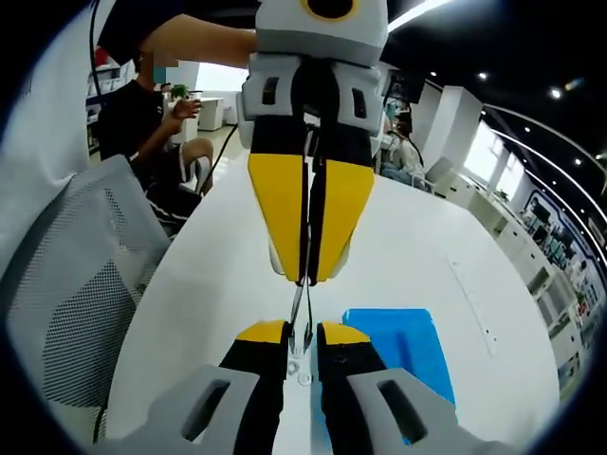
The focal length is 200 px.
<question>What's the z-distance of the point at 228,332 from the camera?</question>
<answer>18.9 centimeters.</answer>
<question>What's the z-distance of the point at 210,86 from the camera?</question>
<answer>319.0 centimeters.</answer>
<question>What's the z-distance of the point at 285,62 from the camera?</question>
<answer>8.4 centimeters.</answer>
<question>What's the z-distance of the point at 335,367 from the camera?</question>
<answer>6.4 centimeters.</answer>
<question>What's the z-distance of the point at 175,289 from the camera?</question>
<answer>20.7 centimeters.</answer>
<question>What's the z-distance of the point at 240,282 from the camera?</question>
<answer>24.7 centimeters.</answer>
